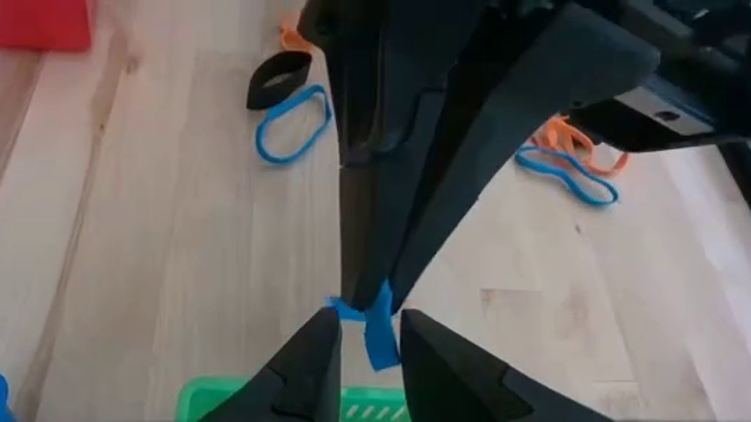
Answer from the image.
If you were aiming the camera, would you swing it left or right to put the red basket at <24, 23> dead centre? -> left
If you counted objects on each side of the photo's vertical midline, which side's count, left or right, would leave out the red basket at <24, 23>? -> right
